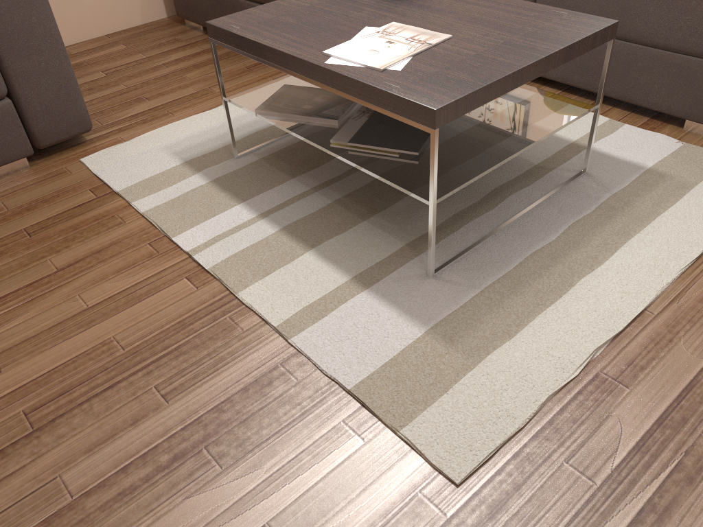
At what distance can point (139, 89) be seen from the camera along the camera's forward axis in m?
3.19

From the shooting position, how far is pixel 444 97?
1563mm

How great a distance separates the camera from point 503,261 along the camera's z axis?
1898 mm

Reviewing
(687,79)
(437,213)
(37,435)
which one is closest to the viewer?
(37,435)

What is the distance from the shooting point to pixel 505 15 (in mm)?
2034

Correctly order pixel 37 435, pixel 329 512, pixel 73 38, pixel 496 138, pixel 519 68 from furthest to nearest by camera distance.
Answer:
pixel 73 38 > pixel 496 138 > pixel 519 68 > pixel 37 435 > pixel 329 512

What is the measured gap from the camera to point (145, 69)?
3410 millimetres

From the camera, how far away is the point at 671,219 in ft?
6.62

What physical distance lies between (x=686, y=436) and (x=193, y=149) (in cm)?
208

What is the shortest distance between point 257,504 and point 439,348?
2.02 ft

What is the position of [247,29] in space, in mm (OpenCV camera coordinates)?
(-357, -806, 2092)

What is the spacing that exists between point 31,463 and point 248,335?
61 centimetres

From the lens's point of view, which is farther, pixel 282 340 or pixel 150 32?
pixel 150 32

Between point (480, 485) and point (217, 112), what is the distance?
2177mm

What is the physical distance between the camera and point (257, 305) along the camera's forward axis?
5.94 feet

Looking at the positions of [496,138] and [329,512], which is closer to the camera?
[329,512]

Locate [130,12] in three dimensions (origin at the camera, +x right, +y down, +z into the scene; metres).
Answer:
(-1.45, -1.64, 3.98)

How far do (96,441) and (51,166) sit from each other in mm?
1544

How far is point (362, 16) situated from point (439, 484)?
1.57 meters

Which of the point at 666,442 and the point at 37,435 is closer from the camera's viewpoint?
the point at 666,442

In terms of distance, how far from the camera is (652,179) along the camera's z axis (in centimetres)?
221

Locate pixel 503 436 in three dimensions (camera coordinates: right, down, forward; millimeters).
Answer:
(352, 400, 1411)

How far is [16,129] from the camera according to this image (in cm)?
248
